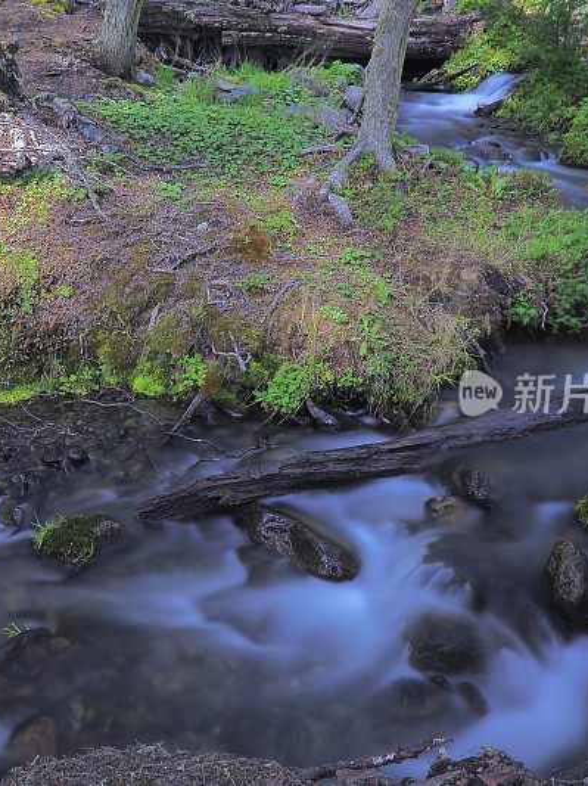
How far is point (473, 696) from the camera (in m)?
4.547
